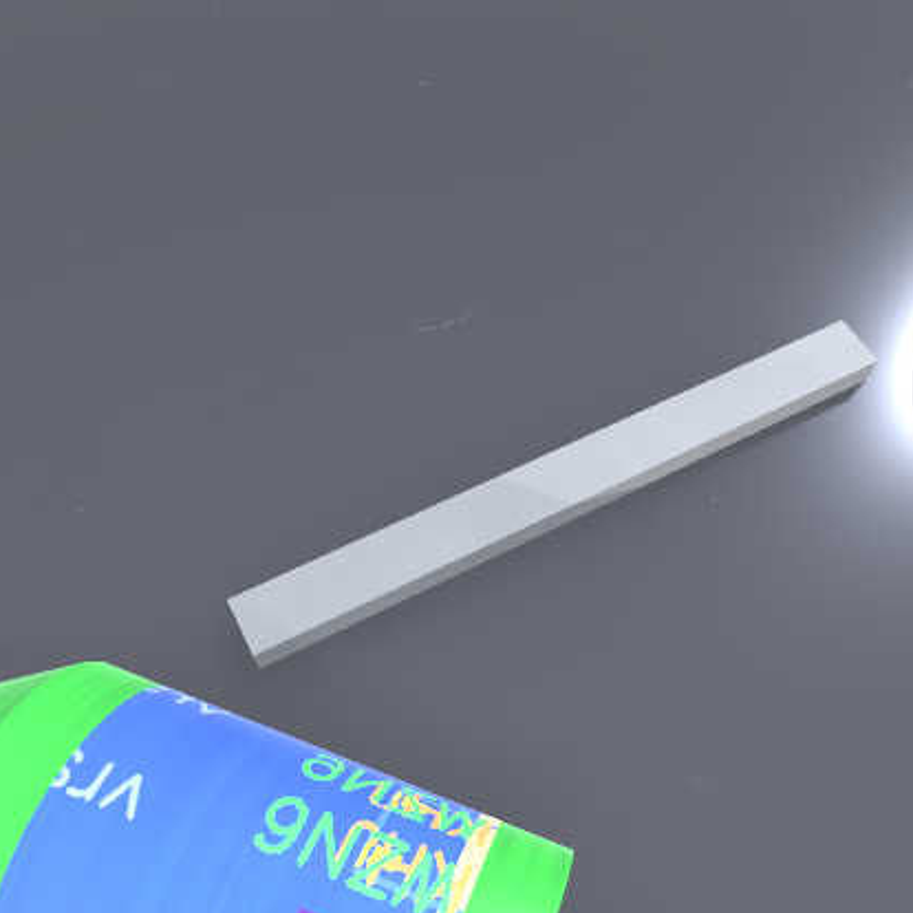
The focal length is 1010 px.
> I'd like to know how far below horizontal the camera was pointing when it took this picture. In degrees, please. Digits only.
58
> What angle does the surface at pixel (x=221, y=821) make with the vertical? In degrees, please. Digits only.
73
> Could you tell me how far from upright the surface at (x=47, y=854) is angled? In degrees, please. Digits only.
79
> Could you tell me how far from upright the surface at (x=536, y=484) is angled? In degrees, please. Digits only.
90
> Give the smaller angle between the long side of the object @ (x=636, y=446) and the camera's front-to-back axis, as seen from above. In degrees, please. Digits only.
62
